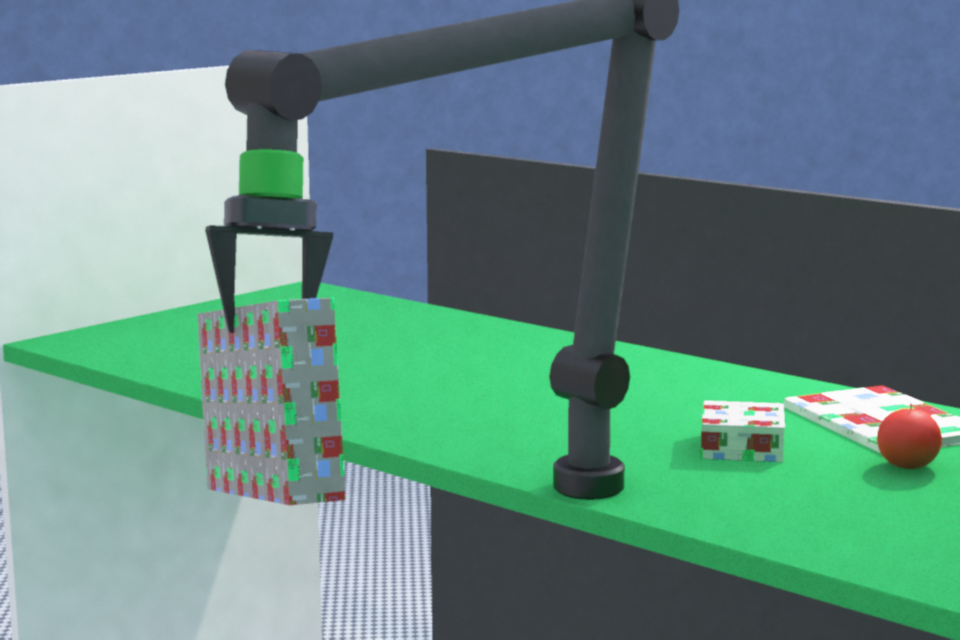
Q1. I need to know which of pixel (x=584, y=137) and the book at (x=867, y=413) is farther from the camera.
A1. Between pixel (x=584, y=137) and the book at (x=867, y=413), the object deeper in the scene is pixel (x=584, y=137).

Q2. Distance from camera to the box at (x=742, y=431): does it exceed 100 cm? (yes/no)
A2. Yes

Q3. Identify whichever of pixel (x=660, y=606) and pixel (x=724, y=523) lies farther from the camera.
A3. From the camera's viewpoint, the farther of pixel (x=660, y=606) and pixel (x=724, y=523) is pixel (x=660, y=606).

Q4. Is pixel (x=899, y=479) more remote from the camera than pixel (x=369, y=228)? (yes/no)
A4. No

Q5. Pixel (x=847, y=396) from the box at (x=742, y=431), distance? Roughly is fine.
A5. Going straight from pixel (x=847, y=396) to the box at (x=742, y=431) covers 32 cm.

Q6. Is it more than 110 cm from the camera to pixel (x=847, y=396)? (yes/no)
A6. Yes

